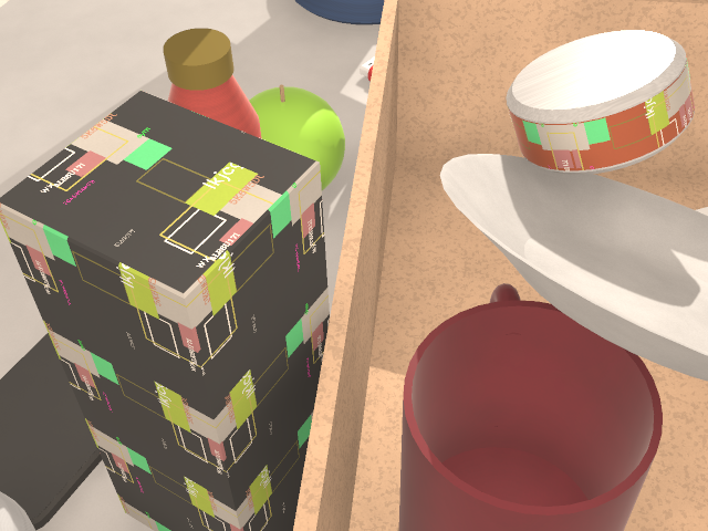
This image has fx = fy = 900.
depth of the box located at (183, 309)
Measure in inches. No need to be exact.
=> 10 inches
Report the depth value at the can located at (602, 102). Measure in inches. No need to be exact.
=> 15 inches
Find the distance between the mug located at (523, 424) and the camera. Measure in inches. No need to be exact.
=> 16 inches
how far is it the box located at (183, 309) to the mug located at (523, 424)
Measure in inches. No need to be exact.
=> 8 inches
